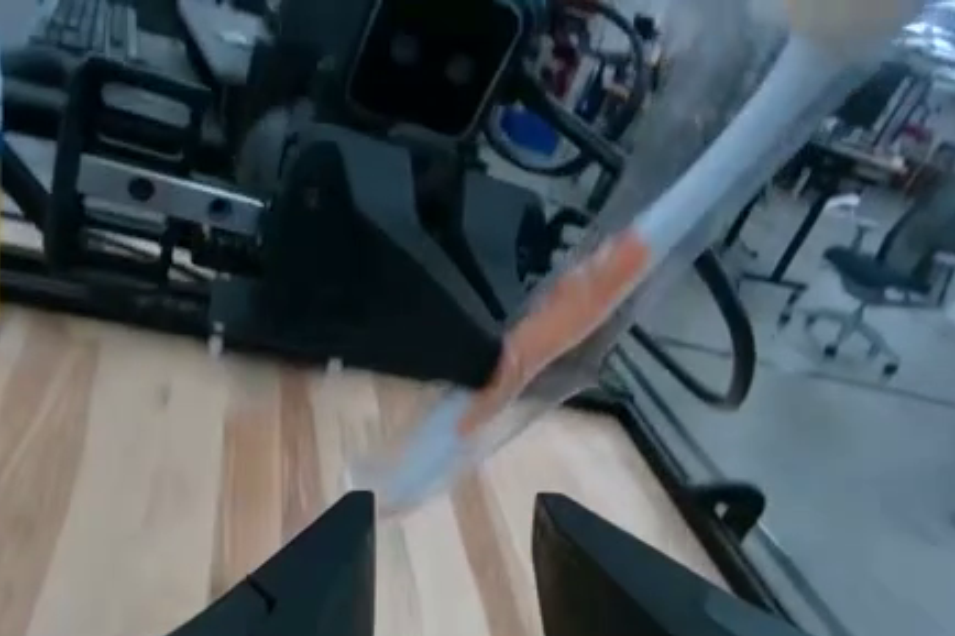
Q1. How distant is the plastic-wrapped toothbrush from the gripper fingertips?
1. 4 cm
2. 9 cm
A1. 1

